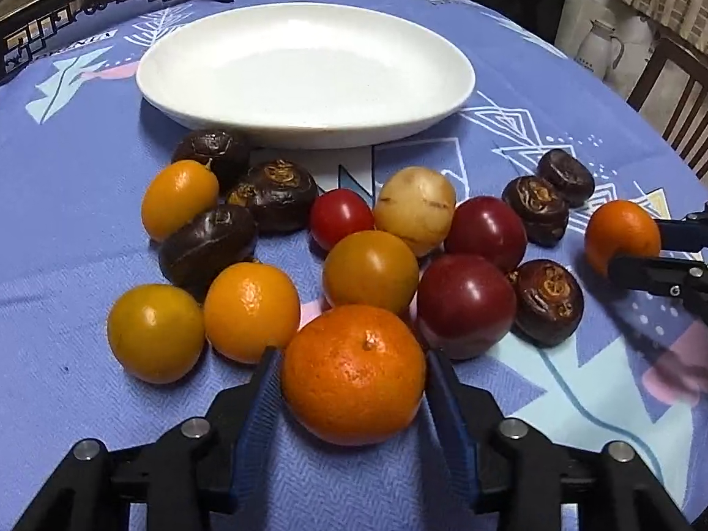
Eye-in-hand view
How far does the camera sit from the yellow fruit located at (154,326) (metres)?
0.11 m
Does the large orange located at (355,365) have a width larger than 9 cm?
No
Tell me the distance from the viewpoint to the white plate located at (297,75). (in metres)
0.27 m
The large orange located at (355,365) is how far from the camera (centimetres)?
10 cm
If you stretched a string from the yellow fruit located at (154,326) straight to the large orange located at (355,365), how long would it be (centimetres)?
7 cm
